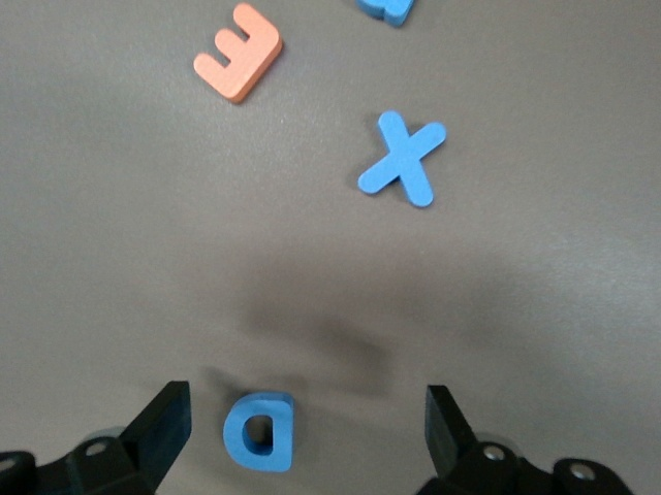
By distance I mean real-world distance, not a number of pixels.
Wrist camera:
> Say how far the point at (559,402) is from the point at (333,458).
about 99mm
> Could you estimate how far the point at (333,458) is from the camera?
about 172mm
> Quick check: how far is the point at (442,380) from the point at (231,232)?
about 106mm
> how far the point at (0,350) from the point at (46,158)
about 85mm
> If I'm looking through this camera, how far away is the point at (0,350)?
about 170mm
